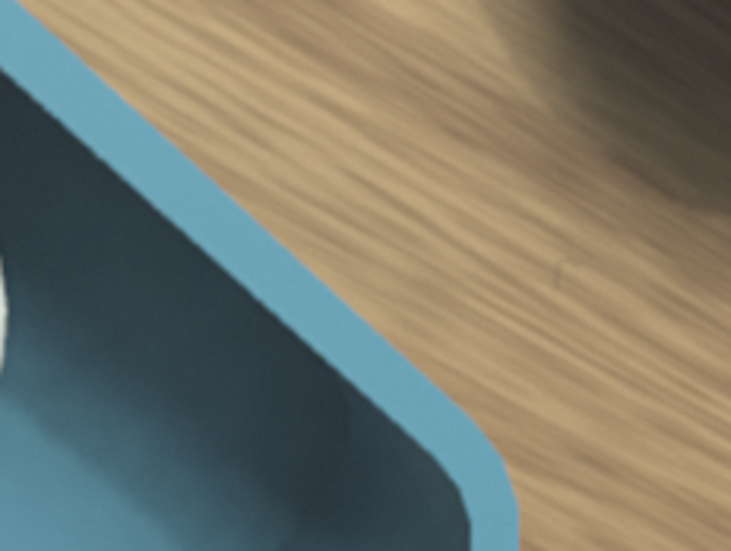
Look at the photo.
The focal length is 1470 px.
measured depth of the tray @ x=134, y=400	20.4 cm.
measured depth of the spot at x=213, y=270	20.4 cm.
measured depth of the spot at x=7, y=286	19.5 cm.
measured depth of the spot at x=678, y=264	23.1 cm.
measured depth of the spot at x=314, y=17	20.5 cm.
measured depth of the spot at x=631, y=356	23.1 cm.
